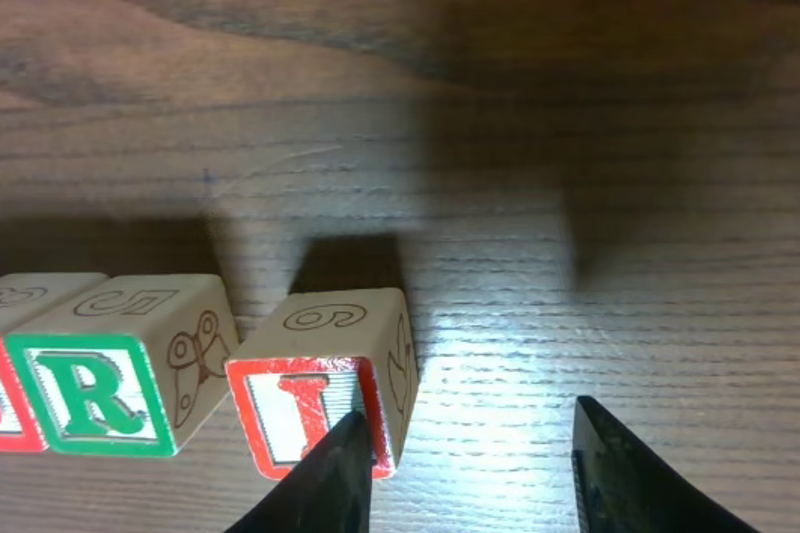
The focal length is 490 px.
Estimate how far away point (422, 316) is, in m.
0.118
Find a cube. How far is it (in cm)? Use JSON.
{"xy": [119, 356], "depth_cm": 9.4}
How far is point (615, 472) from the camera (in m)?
0.070
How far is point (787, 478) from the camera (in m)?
0.126
